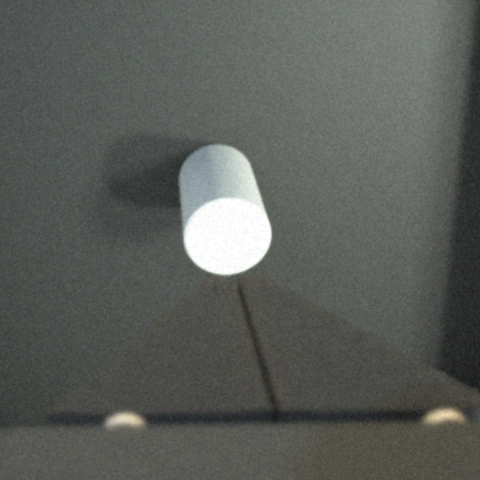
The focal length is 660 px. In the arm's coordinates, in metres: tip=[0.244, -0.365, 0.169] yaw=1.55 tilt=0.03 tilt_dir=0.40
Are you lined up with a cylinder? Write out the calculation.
Cylinder: at (222, 211)
Where the gripper would land: (191, 66)
Gap right in the picture ≈ 0.009 m
Gap up in the picture ≈ -0.039 m
Picture right, in the arm's axes = (cos(yaw), sin(yaw)) = (cos(1.55), sin(1.55)) = (0.021, 1.000)
Picture up, in the arm's axes = (-sin(yaw), cos(yaw)) = (-1.000, 0.021)
Move = gap right × picture right + gap up × picture up = 0.009 × (0.021, 1.000) + (-0.039) × (-1.000, 0.021) = (0.039, 0.008) m
New position = tip + move = (0.244, -0.365) + (0.039, 0.008) = (0.283, -0.357) m
Length of the move = √(0.039² + 0.008²) = 0.040 m
Lined up (within 0.02 m)? 0.040 ≥ 0.02, so no
